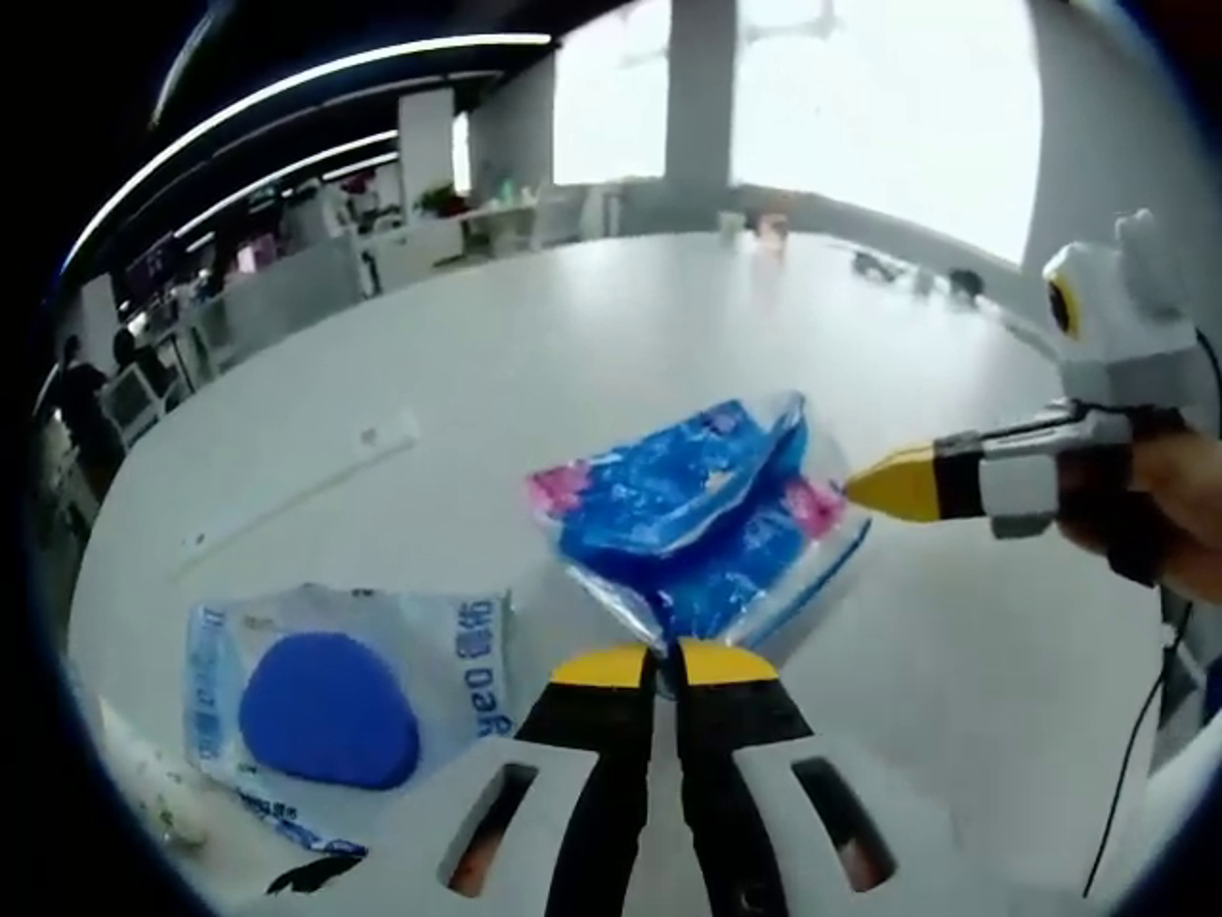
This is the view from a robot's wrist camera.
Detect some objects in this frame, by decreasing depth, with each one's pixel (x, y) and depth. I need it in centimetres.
white plastic strip: [371, 444]; 26.3 cm
white blue plastic packet: [726, 522]; 14.8 cm

